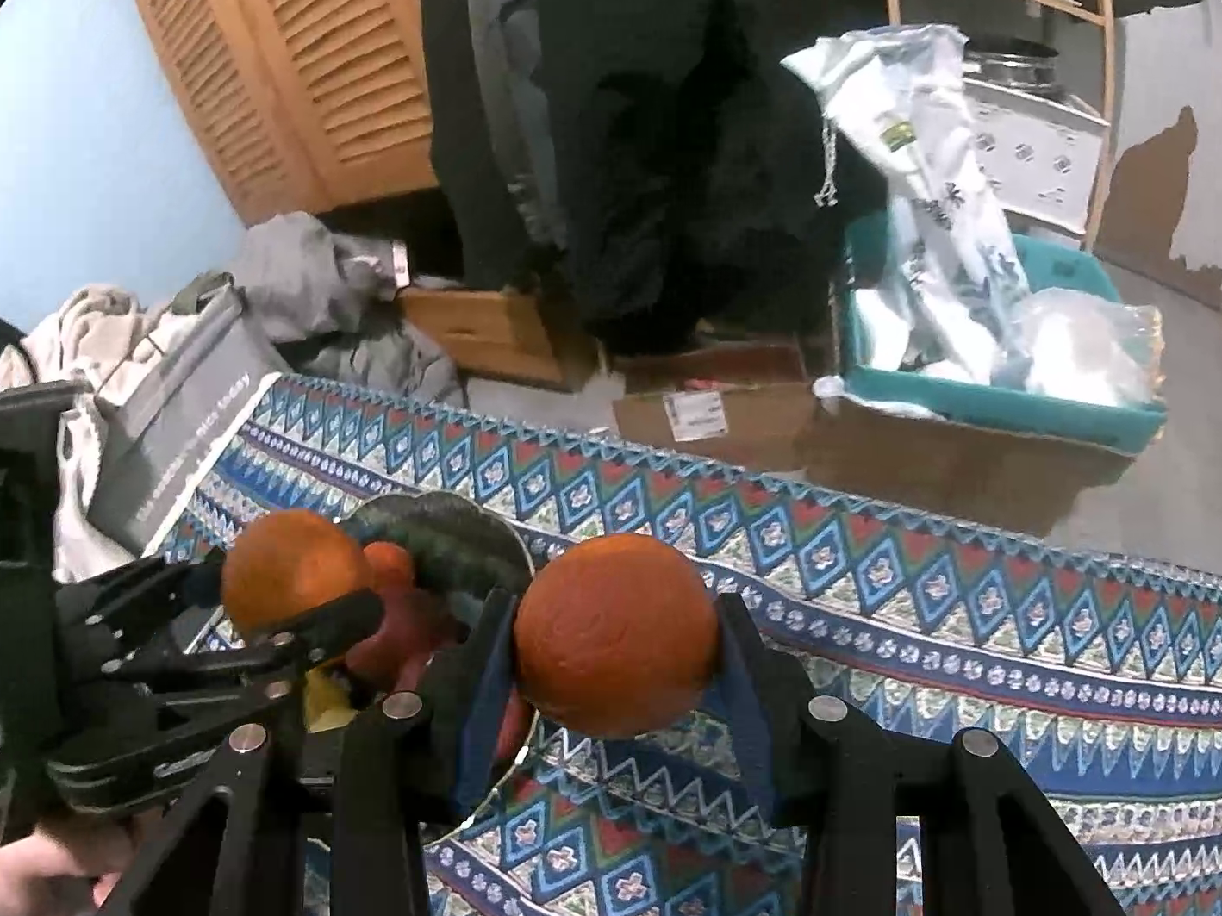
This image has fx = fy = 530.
Where along the depth axis is the large orange near [618, 619], counting from the camera? Tell me briefly.
Answer:
Maybe 9.7 centimetres.
Does the large orange near [618, 619] stretch wider than 2.9 centimetres?
Answer:
yep
